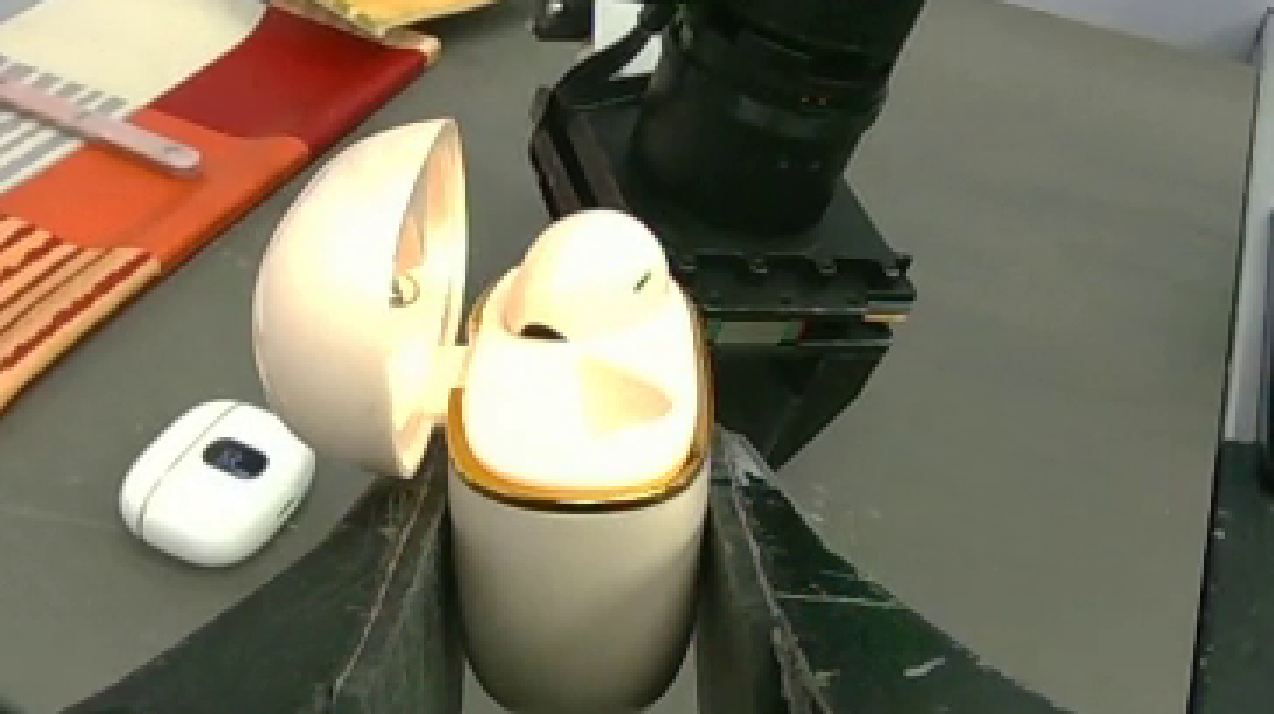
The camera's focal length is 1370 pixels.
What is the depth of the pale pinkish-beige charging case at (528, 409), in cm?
11.9
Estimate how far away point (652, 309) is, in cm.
13.1
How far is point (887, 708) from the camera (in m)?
0.078
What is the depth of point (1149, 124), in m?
0.644
